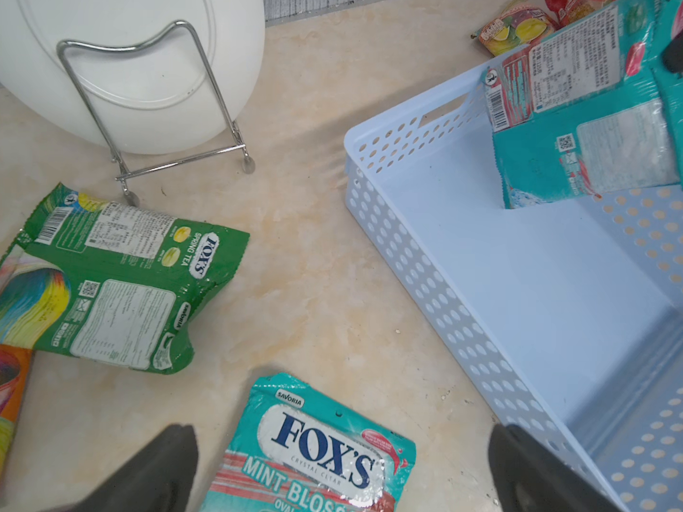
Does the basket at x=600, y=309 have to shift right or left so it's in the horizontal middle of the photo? left
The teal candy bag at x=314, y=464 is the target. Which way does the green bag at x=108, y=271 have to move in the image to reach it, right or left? right
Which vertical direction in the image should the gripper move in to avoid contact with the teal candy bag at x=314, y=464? up
